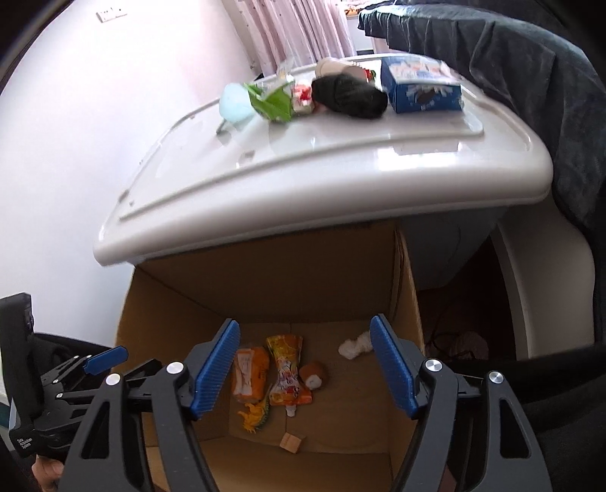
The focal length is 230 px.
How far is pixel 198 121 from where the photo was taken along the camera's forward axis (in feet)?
1.297

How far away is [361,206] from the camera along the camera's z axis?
0.518 ft

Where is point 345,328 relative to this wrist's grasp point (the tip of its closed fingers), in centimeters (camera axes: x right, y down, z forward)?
(7.7, 9.3, 31.0)

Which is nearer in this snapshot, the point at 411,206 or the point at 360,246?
the point at 411,206

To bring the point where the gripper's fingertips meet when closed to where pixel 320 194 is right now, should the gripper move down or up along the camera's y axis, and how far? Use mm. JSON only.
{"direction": "up", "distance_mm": 85}

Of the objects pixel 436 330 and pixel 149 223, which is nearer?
pixel 149 223

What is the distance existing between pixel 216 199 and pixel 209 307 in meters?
0.293

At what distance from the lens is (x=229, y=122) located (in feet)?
1.050

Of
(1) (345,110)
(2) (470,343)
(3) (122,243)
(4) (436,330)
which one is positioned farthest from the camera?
(4) (436,330)

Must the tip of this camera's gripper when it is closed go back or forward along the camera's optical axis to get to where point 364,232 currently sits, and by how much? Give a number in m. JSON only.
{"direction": "forward", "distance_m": 0.069}

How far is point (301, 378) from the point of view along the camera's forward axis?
1.326ft

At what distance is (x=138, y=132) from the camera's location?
59.1 centimetres

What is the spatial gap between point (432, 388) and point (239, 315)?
1.449 feet

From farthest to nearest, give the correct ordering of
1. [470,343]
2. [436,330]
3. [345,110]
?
[436,330]
[470,343]
[345,110]

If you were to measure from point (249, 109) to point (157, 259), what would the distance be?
0.860 feet

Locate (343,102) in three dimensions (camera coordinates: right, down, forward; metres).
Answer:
(0.039, -0.165, 0.198)

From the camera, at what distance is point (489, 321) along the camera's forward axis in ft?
1.134

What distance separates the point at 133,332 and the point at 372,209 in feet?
1.134

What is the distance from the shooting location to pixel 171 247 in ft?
0.690

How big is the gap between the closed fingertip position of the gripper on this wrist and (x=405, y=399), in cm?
7.3

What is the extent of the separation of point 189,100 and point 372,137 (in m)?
1.130

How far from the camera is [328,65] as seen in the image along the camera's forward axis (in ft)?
0.809

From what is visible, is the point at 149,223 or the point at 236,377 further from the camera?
the point at 236,377

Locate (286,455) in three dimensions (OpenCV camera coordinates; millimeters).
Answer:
(-36, 361, 325)

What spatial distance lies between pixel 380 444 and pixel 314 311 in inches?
11.40

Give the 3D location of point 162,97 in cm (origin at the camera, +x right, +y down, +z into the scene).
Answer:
(-61.4, -70.8, 66.4)

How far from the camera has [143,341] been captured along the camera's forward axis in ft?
0.899
